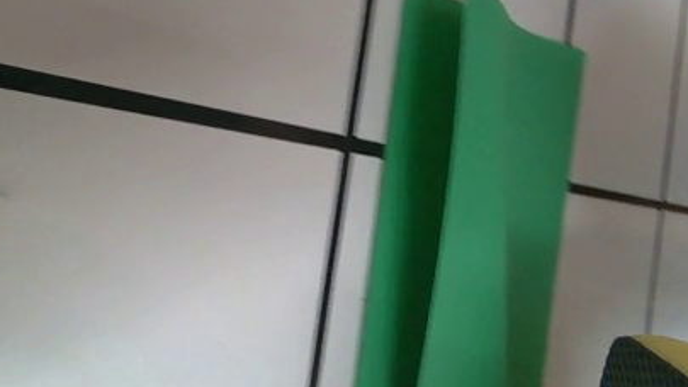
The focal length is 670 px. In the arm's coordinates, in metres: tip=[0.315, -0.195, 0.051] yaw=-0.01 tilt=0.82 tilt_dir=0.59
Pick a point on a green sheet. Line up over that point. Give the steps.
Green sheet: at (484, 92)
Where the gripper would land: (127, 297)
Offset right in the image ≈ 0.109 m
Offset up in the image ≈ 0.039 m
Image right, in the arm's axes = (cos(yaw), sin(yaw)) = (cos(-0.01), sin(-0.01)) = (1.000, -0.010)
Image up, in the arm's axes = (-sin(yaw), cos(yaw)) = (0.010, 1.000)
Move = offset right * image right + offset up * image up = 0.109 * (1.000, -0.010) + 0.039 * (0.010, 1.000) = (0.109, 0.038) m
Goal = tip + move = (0.315, -0.195) + (0.109, 0.038) = (0.424, -0.157) m
Distance to move = sqrt(0.109^2 + 0.038^2) = 0.115 m
Lined up before moving (within 0.02 m)? 0.115 >= 0.02, so no
